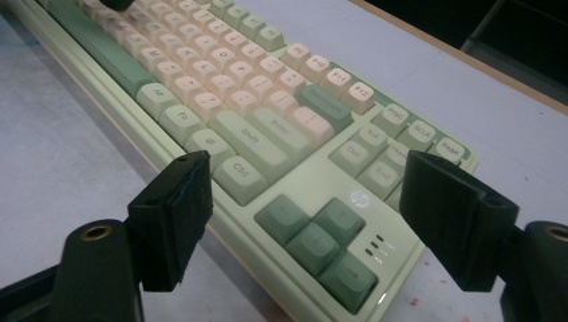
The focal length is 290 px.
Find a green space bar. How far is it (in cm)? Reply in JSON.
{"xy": [129, 73], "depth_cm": 17.1}
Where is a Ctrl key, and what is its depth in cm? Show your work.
Location: (237, 177)
Edges: (223, 163), (255, 195)
Apparent size = √((255 − 223)² + (195 − 163)²) = 45 px
Real size ≈ 2.2 cm
Distance from the camera = focal length × real size ÷ apparent size = 290 × 2.2 ÷ 45 = 14.2 cm
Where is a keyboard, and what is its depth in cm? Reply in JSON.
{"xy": [194, 73], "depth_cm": 18.5}
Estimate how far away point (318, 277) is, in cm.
12.1
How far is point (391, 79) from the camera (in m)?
0.30
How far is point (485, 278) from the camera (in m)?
0.07
